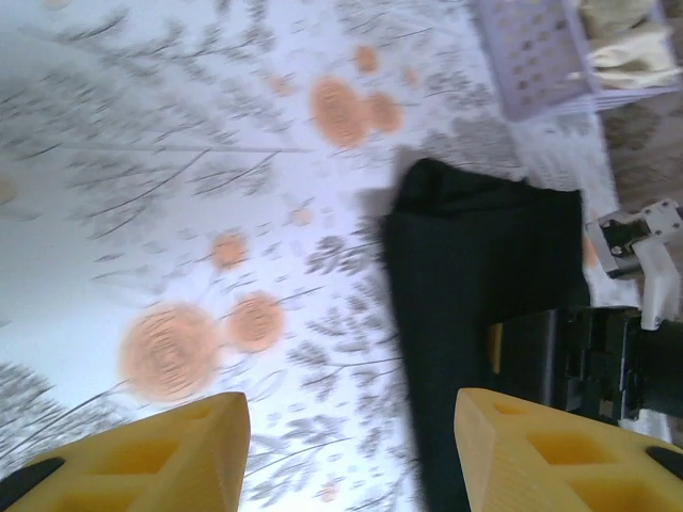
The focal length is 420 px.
Sideways move to line up with the lavender basket at (x=537, y=42), please. Use a full sentence. Answer: The left-right offset of the lavender basket at (x=537, y=42) with respect to the end effector is 0.164 metres right.
What's the horizontal offset of the beige garment at (x=632, y=59) from the tool tip in this view? Use a full sentence. Answer: The lateral move that lines the hand up with the beige garment at (x=632, y=59) is 0.262 metres right.
Would a 0.66 metres advance of the TCP along its approach vector fall short of the lavender basket at (x=537, y=42)? True or false? Answer: false
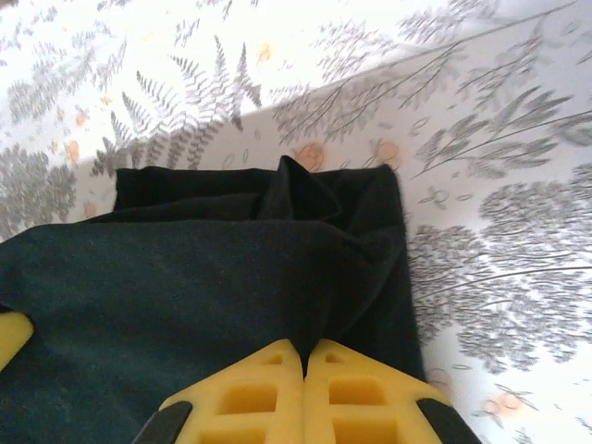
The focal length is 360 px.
Sideways move to line up with the garment at (x=132, y=301), please. Use a full sentence. Answer: The left-right offset of the garment at (x=132, y=301) with respect to the end effector is 0.080 metres left.
What's the horizontal offset of the fabric at (x=463, y=94) from the tool tip in this view? Use a full sentence. Answer: The lateral move that lines the hand up with the fabric at (x=463, y=94) is 0.082 metres right.
Would a 0.23 metres advance of the TCP along its approach vector fall short of the fabric at (x=463, y=94)? True or false? Answer: false
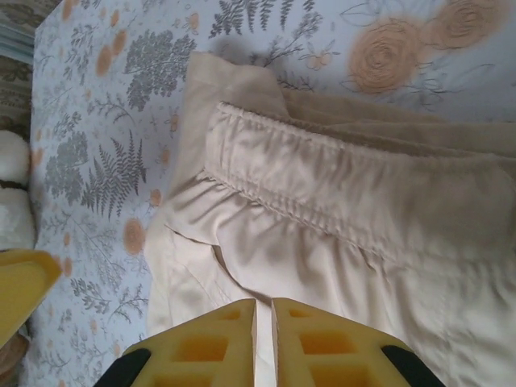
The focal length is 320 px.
Sideways move to line up with the beige cloth at (x=368, y=214), please. Use a full sentence. Answer: The left-right offset of the beige cloth at (x=368, y=214) with respect to the end effector is 0.045 metres right.
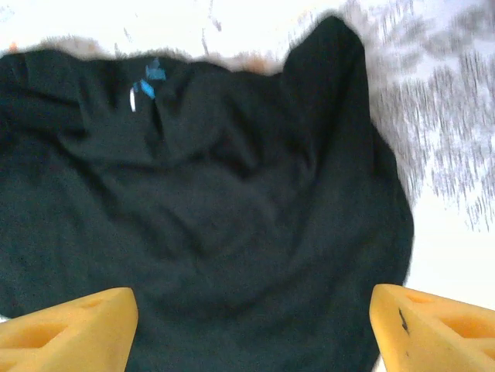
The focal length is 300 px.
Sideways move to line up with the black T-shirt at (x=237, y=197), please. Use a full sentence. Answer: The left-right offset of the black T-shirt at (x=237, y=197) with respect to the end effector is 0.009 metres left.
